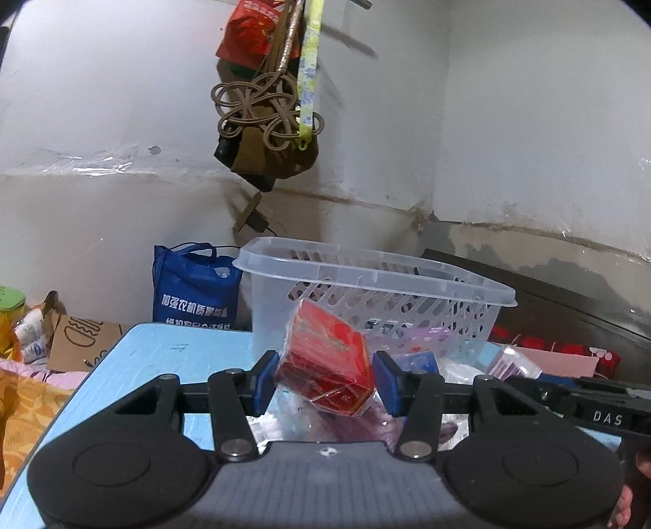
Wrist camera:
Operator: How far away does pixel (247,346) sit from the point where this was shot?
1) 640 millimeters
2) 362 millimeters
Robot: 2)
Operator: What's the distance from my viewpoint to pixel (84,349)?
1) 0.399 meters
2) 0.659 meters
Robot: 2)
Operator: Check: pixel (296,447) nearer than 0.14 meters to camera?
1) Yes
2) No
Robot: 1)
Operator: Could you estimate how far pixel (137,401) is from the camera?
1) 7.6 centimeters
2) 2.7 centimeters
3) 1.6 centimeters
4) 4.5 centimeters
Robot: 1)
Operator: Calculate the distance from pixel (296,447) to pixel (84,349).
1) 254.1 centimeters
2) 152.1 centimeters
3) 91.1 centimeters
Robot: 3)
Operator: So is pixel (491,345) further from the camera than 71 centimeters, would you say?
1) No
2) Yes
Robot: 1)
